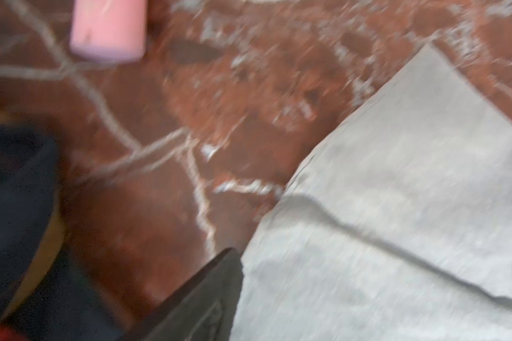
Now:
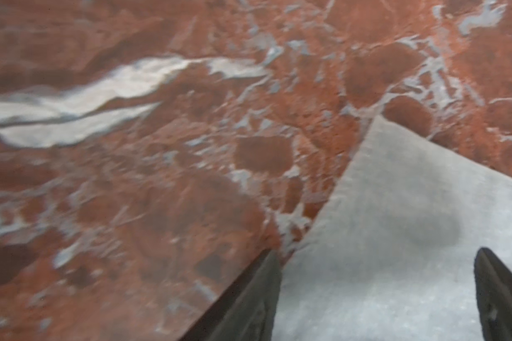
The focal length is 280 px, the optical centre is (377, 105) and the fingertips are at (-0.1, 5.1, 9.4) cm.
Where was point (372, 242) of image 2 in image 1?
[407, 114]
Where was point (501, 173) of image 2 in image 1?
[491, 104]
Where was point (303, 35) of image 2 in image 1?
out of view
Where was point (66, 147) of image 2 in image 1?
[254, 2]
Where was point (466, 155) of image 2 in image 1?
[472, 85]
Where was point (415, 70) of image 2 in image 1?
[454, 25]
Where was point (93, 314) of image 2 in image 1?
[243, 97]
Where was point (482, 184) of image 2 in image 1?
[478, 105]
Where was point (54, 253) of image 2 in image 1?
[233, 56]
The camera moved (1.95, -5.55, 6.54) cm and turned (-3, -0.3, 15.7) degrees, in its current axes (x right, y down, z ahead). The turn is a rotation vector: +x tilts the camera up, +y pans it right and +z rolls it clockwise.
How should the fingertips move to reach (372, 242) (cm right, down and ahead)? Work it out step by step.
Match in image 1: (407, 114)
Lens distortion: small
Corrected for the turn = (407, 114) rotated by (3, 0.3, -15.7) degrees = (408, 91)
Shift in y = 91 - 242 = -151 px
Pixels from centre = 91 - 105 = -14 px
Depth = (focal length * move down - pixels from centre * move ahead) / shift = (280 * (-5.55) - (-14) * 6.54) / (-151) = (-1554 - (-91.56)) / (-151) = -1462.44 / (-151) = 9.7 cm
Right of the camera: about -0.2 cm
Down from the camera: about 4.4 cm
From the fingertips = (right, down, depth) - fingertips = (-0.2, 4.4, 9.7) - (-0.1, 5.1, 9.4) = (-0.1, -0.7, 0.3) cm
Between the fingers? maybe
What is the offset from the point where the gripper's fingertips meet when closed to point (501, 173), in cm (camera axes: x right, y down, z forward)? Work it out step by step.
Match in image 1: (491, 104)
Lens distortion: small
Corrected for the turn = (491, 104) rotated by (3, 0.3, -15.7) degrees = (487, 58)
Shift in y = 58 - 173 = -115 px
Pixels from centre = 58 - 105 = -47 px
Depth = (focal length * move down - pixels from centre * move ahead) / shift = (280 * (-5.55) - (-47) * 6.54) / (-115) = (-1554 - (-307.38)) / (-115) = -1246.62 / (-115) = 10.8 cm
Right of the camera: about 4.8 cm
Down from the camera: about 2.4 cm
From the fingertips = (right, down, depth) - fingertips = (4.8, 2.4, 10.8) - (-0.1, 5.1, 9.4) = (4.9, -2.7, 1.4) cm
Between the fingers? no
